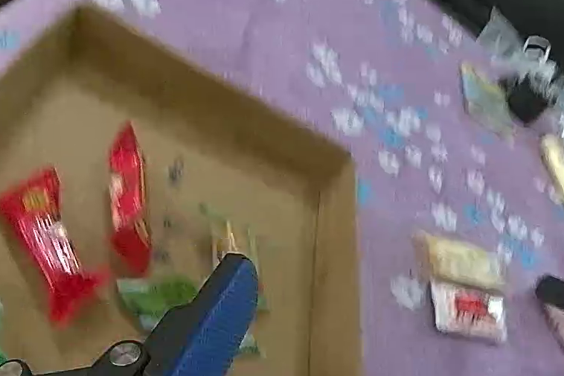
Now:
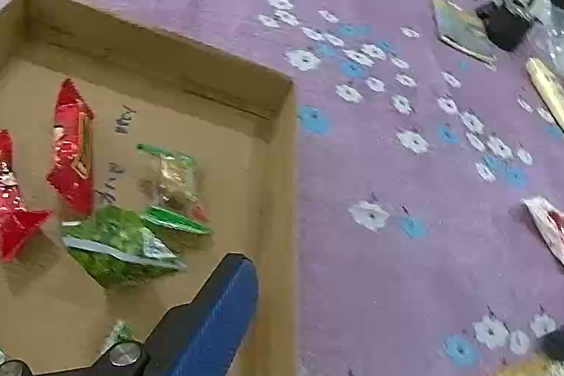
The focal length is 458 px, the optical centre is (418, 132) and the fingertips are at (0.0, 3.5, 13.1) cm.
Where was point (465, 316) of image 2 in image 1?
out of view
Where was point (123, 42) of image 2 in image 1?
[179, 81]
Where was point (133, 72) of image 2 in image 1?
[185, 114]
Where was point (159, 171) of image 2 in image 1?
[219, 236]
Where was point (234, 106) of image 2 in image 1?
[286, 168]
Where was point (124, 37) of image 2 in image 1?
[181, 77]
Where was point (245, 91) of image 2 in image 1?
[302, 156]
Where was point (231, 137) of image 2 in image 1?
[282, 200]
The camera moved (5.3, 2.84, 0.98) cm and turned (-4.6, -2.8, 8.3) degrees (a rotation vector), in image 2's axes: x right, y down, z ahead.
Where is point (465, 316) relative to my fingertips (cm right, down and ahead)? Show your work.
In image 1: out of view, so can't triangulate
Depth ~ 27.4 cm
Right of the camera ~ 3.0 cm
Down from the camera ~ 11.7 cm
Offset = (right, down, depth) - fingertips = (3.0, 11.7, 27.4) - (0.0, 3.5, 13.1) = (3.0, 8.2, 14.3) cm
Would the fingertips close on that exact spot? no
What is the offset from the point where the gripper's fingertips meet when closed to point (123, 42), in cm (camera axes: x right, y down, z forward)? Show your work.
In image 1: (179, 81)
Lens distortion: too large to triangulate
Depth ~ 24.1 cm
Right of the camera ~ -18.5 cm
Down from the camera ~ -5.7 cm
Offset = (right, down, depth) - fingertips = (-18.5, -5.7, 24.1) - (0.0, 3.5, 13.1) = (-18.5, -9.2, 11.0) cm
Would the fingertips close on that exact spot? no
